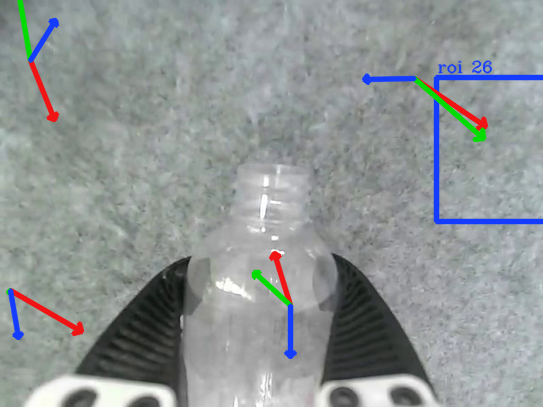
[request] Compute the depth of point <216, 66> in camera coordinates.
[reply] About 123 mm.
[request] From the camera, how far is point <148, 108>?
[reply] About 123 mm.
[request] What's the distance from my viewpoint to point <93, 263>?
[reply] About 134 mm.
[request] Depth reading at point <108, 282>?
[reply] About 137 mm.
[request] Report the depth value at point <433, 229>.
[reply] About 151 mm.
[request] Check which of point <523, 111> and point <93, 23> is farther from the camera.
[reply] Point <523, 111>.
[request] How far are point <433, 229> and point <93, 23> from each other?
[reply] About 138 mm.
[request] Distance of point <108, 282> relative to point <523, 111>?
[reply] About 164 mm.
